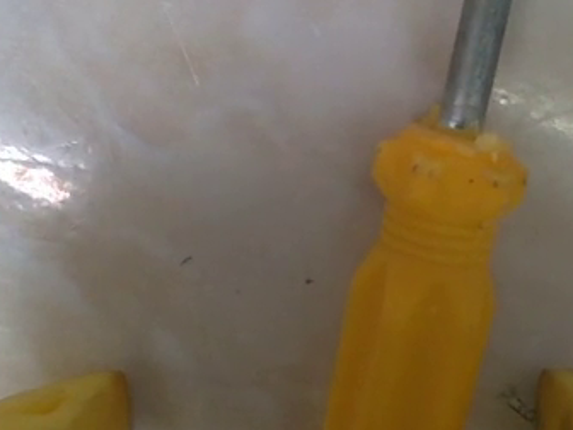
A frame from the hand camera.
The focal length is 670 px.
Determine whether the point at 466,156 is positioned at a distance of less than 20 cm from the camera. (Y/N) Y
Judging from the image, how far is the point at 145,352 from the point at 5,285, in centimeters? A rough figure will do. 2 cm
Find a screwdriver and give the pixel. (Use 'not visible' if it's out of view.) 418,297
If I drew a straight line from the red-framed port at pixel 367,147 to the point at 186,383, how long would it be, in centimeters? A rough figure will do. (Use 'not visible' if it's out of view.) not visible
